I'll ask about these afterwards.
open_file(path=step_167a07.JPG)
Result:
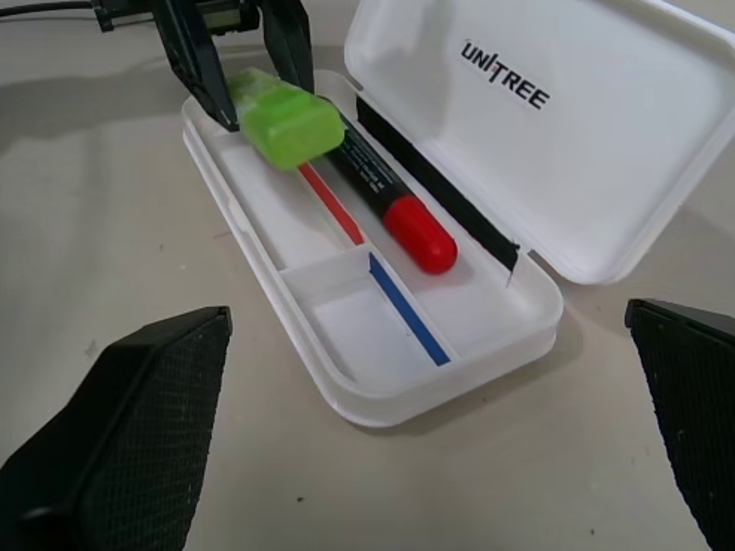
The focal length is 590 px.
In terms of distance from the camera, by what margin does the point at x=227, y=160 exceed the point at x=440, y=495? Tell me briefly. Around 110 mm, I think.
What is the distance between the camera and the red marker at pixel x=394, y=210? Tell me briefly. Estimated at 227 mm.
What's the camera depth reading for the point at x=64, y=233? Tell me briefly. Depth: 251 mm.
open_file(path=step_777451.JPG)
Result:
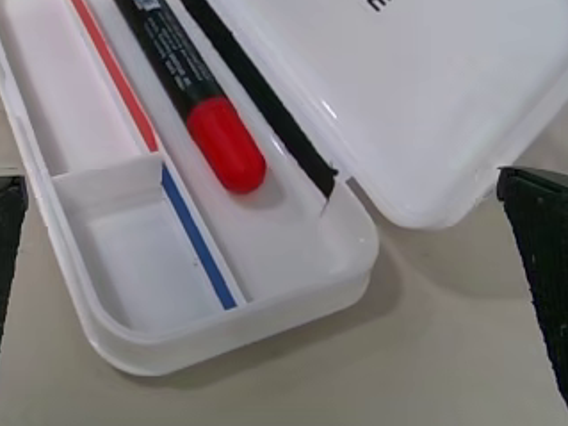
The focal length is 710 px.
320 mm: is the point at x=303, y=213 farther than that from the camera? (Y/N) N
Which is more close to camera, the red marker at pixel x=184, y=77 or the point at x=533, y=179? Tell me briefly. Going with the point at x=533, y=179.
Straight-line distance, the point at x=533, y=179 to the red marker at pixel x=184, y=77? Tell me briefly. They're about 161 mm apart.
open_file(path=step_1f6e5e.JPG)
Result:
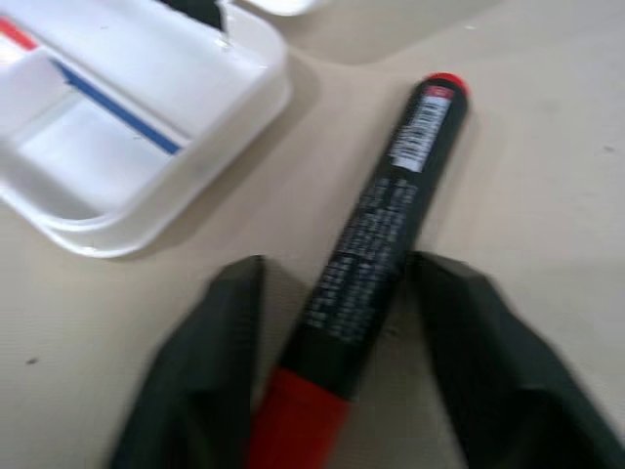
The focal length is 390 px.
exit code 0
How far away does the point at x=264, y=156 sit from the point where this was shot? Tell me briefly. About 120 mm from the camera.
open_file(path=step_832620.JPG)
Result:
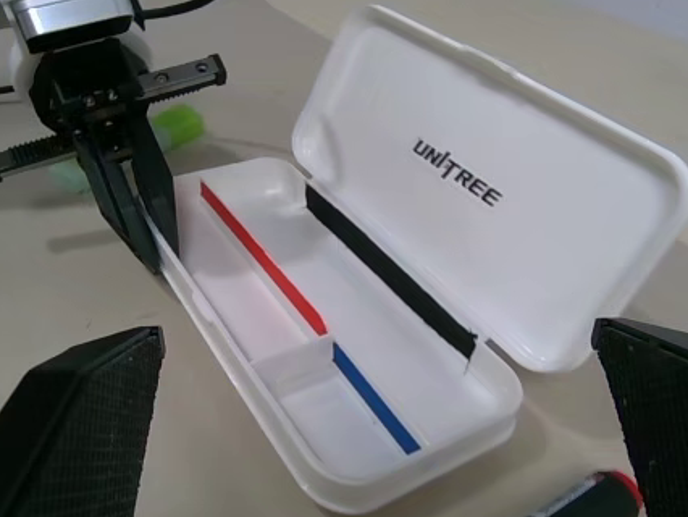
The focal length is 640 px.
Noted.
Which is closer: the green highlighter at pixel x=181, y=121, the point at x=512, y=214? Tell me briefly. The point at x=512, y=214 is nearer.
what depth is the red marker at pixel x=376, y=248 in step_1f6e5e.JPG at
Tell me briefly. Looks like 94 mm.
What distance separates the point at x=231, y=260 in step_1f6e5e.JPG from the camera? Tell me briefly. About 107 mm.
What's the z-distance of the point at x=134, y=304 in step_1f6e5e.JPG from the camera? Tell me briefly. I'd estimate 102 mm.
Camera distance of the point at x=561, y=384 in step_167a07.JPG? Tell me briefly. That's 190 mm.
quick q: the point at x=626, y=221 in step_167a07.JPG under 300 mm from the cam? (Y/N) Y
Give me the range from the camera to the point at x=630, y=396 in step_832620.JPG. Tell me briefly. The camera is 91 mm from the point at x=630, y=396 in step_832620.JPG.
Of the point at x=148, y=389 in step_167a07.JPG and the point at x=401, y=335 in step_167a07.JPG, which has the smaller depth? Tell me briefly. The point at x=148, y=389 in step_167a07.JPG, I think.
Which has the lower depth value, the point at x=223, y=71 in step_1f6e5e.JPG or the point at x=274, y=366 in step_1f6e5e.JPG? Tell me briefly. It's the point at x=274, y=366 in step_1f6e5e.JPG.
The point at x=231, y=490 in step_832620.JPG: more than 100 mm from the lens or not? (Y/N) Y
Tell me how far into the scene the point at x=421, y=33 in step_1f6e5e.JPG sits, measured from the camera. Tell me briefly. 142 mm from the camera.
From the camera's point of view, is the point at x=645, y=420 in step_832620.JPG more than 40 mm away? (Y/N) Y
